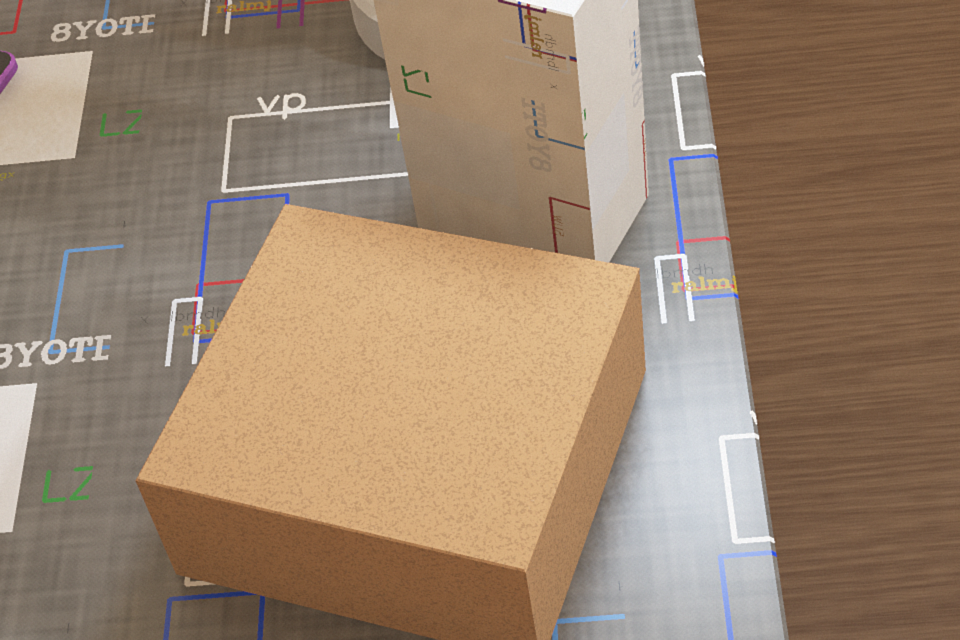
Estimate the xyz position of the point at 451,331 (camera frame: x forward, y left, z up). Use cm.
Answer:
(79.1, 1.2, -0.5)

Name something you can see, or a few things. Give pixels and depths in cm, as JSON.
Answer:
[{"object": "box", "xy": [402, 427], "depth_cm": 76.1}]

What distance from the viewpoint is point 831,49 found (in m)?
2.040

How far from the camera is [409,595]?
0.757 m

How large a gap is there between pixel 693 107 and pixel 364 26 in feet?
0.609

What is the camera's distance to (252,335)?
80.2 centimetres

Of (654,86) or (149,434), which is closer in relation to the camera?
(149,434)

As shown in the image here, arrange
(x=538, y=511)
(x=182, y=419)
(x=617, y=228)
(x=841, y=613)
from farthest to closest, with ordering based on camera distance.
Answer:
(x=841, y=613)
(x=617, y=228)
(x=182, y=419)
(x=538, y=511)

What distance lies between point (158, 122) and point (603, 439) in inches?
13.60

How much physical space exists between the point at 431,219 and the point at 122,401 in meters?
0.175

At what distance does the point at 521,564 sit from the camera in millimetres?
712

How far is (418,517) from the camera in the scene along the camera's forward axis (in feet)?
2.400

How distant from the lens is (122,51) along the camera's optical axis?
1046 millimetres

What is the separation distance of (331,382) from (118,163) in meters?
0.268

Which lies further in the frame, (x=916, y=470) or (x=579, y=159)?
(x=916, y=470)

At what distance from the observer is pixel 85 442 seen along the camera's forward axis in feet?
2.848

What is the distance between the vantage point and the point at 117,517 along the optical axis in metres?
0.838

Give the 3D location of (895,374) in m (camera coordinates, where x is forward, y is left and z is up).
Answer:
(1.746, -0.392, -0.051)
